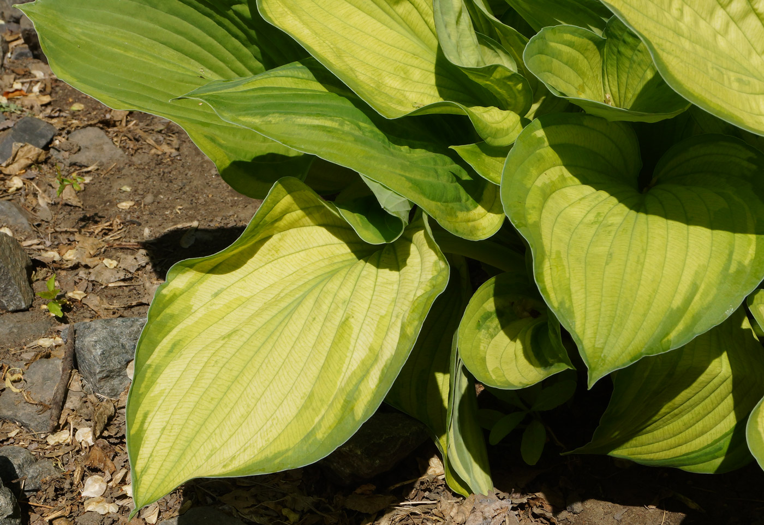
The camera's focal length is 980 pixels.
**Tell me the distance from the viewpoint to the large hosta leaf at pixel column 273, row 343. Give it in centimetres.**
55 cm

